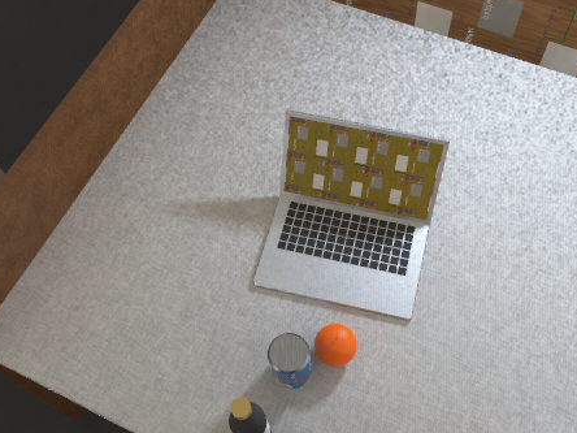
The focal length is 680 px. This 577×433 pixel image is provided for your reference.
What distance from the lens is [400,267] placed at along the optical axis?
1347mm

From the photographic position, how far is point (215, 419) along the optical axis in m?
1.24

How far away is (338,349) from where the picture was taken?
1.22 metres

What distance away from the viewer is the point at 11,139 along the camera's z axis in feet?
7.81

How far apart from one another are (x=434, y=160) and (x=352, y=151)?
0.16 meters

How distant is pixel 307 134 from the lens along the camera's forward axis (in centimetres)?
134.4

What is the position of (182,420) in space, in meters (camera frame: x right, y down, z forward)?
(-0.193, 0.373, 1.241)

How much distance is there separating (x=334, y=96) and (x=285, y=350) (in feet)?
2.14

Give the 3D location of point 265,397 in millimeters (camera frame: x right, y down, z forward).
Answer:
(-42, 333, 1253)

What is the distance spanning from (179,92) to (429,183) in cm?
63.5

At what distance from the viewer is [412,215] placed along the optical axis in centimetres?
138.7

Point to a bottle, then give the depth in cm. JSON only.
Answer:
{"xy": [250, 425], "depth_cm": 106.2}

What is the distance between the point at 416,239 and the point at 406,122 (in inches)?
11.76

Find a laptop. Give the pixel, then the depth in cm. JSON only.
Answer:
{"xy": [352, 213], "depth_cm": 141.1}

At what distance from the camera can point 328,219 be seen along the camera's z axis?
1.41m

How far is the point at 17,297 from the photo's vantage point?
1.38 metres
